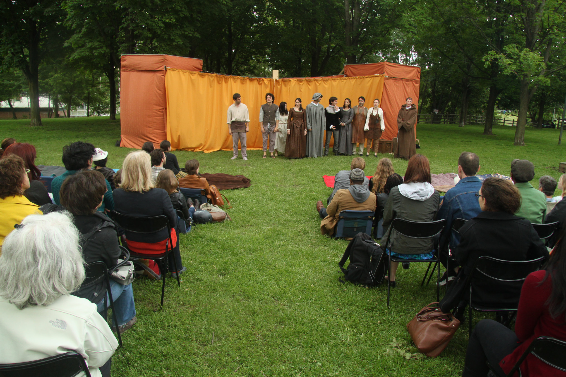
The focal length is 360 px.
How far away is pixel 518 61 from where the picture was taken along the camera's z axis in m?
12.7

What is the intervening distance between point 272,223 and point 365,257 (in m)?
2.00

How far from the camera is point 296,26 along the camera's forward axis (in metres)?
20.0

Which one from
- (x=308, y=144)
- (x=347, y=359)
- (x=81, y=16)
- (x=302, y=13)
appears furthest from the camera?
(x=302, y=13)

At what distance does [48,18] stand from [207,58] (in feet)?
25.8

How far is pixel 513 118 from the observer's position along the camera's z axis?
1873 inches

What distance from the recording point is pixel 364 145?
1170cm

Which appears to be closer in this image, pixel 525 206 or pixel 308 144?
pixel 525 206

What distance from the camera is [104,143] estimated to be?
497 inches

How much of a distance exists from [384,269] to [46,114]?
178 feet

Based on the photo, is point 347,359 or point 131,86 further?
point 131,86

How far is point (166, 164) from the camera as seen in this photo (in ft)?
19.8

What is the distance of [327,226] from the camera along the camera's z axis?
4699mm

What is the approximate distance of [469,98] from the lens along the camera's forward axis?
100 ft

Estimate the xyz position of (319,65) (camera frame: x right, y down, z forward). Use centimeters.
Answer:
(220, -737, 2156)

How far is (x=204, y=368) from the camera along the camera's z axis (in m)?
2.45

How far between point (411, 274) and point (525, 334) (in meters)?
2.14

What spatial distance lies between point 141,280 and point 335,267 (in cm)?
200

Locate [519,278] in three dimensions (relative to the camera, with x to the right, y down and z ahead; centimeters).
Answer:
(159, 60, 243)

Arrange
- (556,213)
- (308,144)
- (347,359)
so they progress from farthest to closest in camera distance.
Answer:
(308,144), (556,213), (347,359)

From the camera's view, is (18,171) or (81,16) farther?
(81,16)

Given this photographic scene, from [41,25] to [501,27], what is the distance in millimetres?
20486

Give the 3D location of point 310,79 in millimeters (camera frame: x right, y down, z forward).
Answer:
(906, -3616, 11984)
